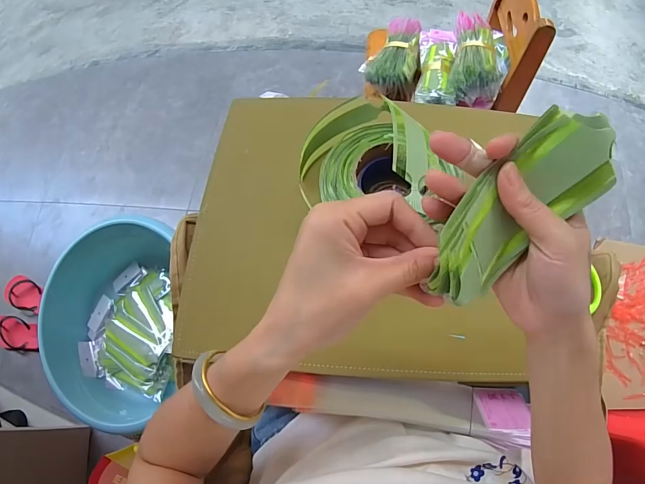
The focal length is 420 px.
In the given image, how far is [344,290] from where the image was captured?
21.6cm

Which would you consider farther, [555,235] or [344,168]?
[344,168]

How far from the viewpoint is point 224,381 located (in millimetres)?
245

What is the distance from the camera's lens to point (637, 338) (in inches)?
20.66

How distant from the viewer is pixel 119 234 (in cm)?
72.5

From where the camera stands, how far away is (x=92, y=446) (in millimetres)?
853

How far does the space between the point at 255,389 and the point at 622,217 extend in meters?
1.103

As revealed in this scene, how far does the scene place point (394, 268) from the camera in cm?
22.1

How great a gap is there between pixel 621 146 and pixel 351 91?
0.849 meters

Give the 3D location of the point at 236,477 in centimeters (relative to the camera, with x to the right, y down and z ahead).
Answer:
(-9.9, 24.9, 38.7)

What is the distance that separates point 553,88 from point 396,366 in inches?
45.22

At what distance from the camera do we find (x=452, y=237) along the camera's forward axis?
0.204m

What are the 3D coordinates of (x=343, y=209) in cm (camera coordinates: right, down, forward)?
(1.1, -1.7, 22.1)

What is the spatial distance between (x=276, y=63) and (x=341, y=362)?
3.609 feet

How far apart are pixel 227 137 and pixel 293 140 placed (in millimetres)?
86

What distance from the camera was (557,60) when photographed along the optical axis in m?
1.181

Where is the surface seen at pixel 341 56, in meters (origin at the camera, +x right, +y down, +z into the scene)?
(0.047, -0.593, 1.226)

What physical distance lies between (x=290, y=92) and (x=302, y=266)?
3.450 ft

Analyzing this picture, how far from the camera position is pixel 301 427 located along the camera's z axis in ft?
1.249
